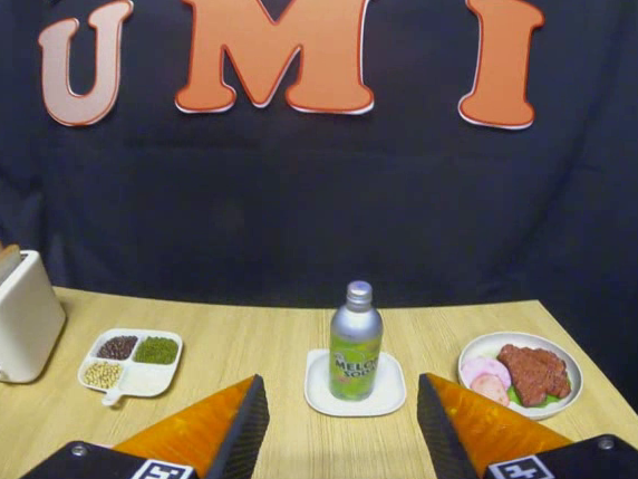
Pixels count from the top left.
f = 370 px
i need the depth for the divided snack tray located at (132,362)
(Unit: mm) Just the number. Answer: 480
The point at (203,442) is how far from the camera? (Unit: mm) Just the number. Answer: 91
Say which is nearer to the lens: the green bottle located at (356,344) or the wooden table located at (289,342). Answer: green bottle
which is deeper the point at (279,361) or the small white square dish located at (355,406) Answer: point at (279,361)
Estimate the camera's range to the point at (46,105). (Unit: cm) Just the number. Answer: 61.5
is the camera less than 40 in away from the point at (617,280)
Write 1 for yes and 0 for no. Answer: 1
